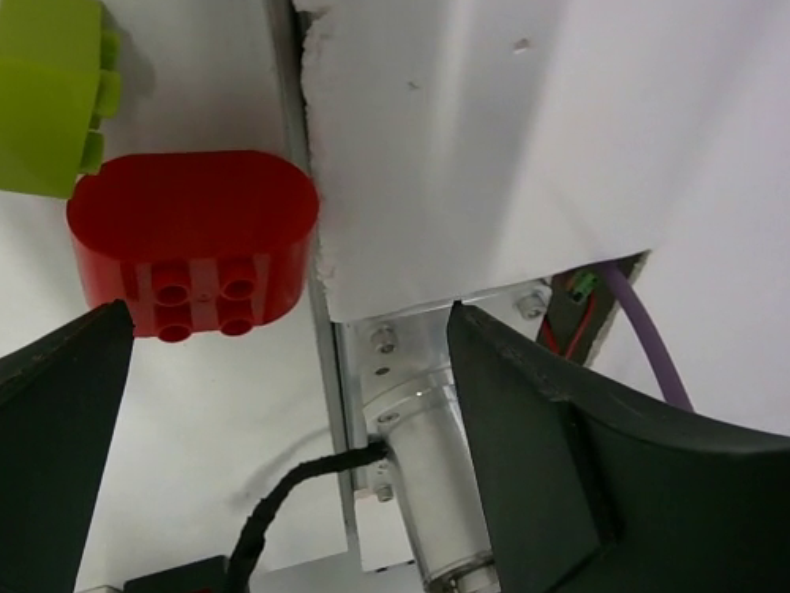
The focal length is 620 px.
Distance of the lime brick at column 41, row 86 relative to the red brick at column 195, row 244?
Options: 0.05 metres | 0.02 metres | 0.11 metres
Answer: 0.05 metres
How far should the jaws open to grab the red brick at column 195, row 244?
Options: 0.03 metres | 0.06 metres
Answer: 0.06 metres
